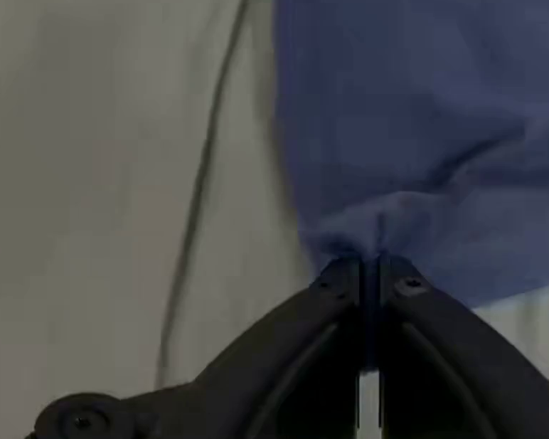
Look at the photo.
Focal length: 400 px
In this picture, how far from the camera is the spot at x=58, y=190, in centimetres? The spot at x=58, y=190 sits about 15.3cm away.
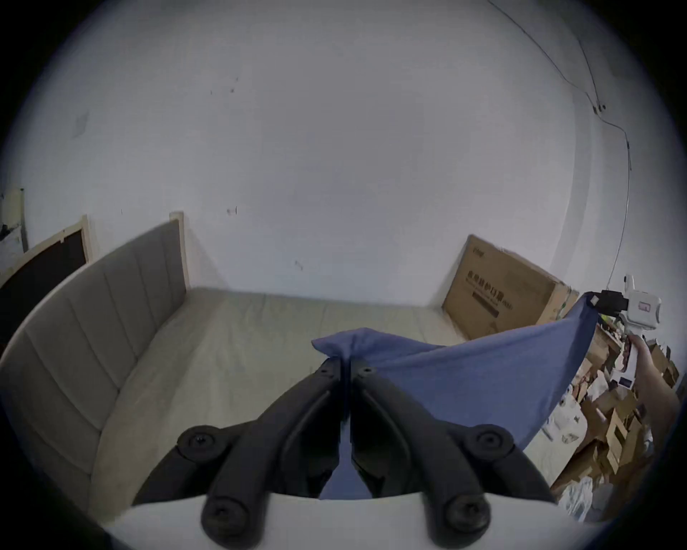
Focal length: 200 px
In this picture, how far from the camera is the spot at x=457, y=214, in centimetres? The spot at x=457, y=214 sits about 99.8cm away.
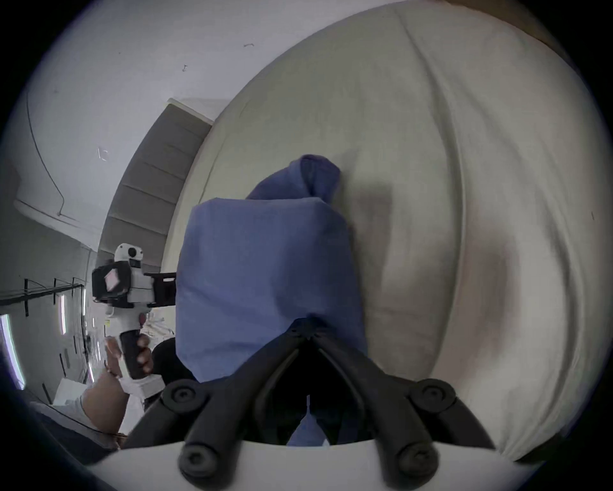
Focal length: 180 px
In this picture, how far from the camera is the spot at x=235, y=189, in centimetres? The spot at x=235, y=189 sits about 26.4cm away.
